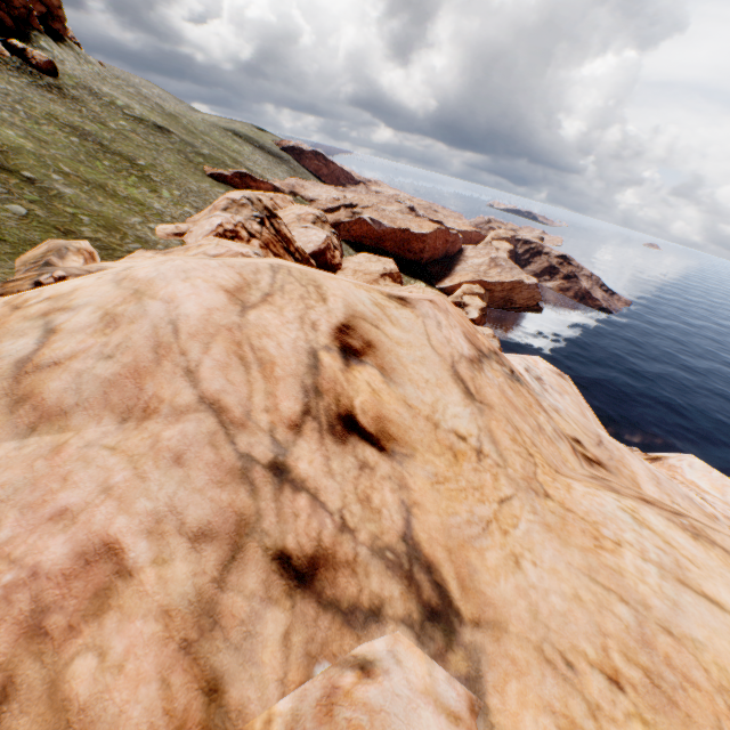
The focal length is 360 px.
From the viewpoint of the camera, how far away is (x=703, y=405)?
6469cm

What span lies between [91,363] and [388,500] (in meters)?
3.50

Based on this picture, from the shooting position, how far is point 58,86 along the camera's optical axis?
5306cm

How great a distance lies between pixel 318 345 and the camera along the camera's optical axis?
17.9 ft

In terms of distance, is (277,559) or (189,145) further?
(189,145)

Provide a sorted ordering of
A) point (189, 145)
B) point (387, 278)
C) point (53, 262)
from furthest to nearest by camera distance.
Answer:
point (189, 145)
point (387, 278)
point (53, 262)

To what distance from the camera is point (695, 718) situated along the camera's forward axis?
3.44 meters

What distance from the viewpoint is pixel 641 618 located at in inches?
167

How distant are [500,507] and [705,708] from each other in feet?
8.13

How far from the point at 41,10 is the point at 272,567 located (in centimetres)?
9978

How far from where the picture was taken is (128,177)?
4509cm

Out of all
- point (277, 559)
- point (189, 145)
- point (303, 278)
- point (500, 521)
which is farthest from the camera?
point (189, 145)

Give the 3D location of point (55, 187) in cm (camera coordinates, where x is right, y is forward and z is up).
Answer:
(-2840, 3347, 1626)

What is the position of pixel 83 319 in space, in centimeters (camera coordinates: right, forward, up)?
(-323, 419, 52)

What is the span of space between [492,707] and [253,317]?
4773 mm

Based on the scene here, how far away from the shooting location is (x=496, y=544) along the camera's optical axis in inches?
170

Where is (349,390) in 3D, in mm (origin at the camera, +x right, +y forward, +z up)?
(-216, 5129, -361)

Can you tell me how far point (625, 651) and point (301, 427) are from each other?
4.15 m

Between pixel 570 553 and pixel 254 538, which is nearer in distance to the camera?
pixel 254 538

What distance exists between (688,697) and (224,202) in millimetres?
49537

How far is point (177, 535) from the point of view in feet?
9.77

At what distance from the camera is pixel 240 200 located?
4362cm
